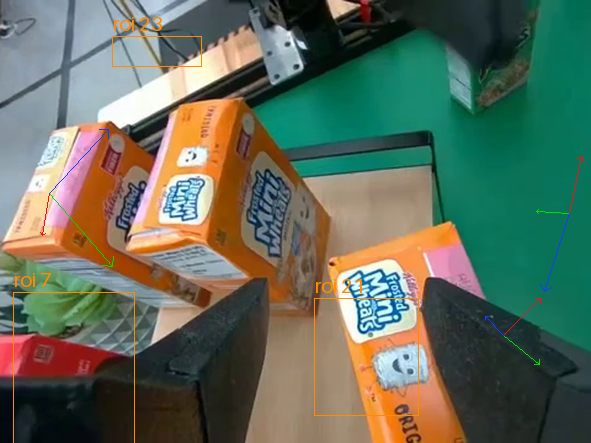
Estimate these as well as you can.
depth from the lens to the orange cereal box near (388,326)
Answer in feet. Approx. 0.4 feet
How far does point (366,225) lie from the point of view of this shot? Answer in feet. Approx. 0.9 feet
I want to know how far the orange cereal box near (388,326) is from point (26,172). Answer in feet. Approx. 8.7 feet
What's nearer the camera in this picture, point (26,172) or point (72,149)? Point (72,149)
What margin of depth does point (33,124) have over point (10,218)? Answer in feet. Approx. 1.1 feet
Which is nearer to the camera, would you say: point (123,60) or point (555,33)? Point (555,33)
